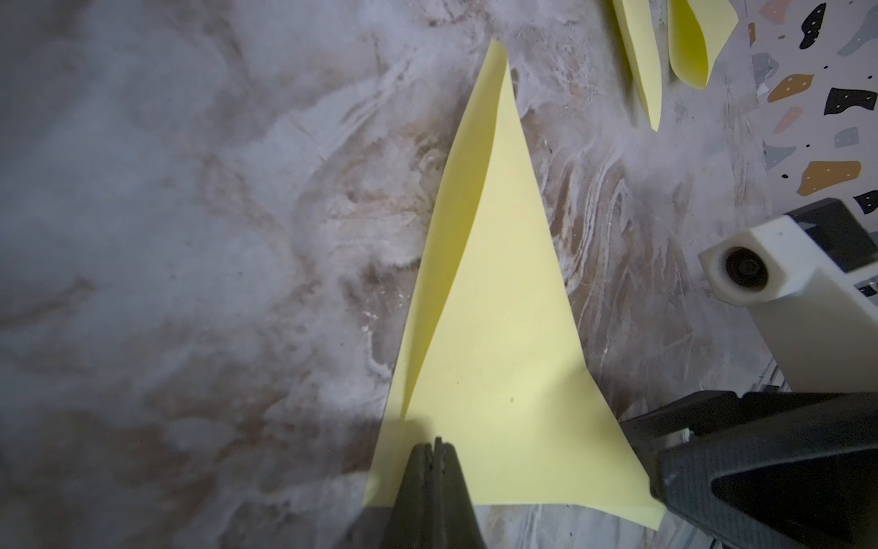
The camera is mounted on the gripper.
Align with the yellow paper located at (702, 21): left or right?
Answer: right
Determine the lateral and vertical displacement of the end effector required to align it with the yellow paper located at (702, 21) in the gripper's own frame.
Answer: right 20.3 cm / up 14.7 cm
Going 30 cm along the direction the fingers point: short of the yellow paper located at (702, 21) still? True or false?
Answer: false
